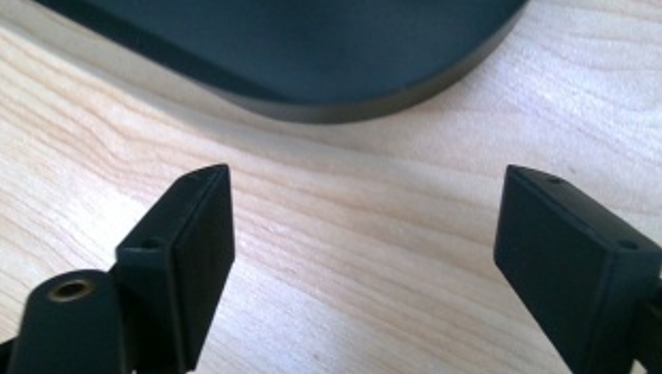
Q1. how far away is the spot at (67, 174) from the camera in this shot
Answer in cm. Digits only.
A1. 17

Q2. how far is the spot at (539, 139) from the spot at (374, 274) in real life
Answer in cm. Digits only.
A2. 7

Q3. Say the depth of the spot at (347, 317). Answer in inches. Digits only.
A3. 6

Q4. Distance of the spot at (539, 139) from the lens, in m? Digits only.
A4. 0.15

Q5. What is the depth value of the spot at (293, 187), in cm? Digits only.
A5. 16

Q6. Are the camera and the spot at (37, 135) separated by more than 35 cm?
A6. No

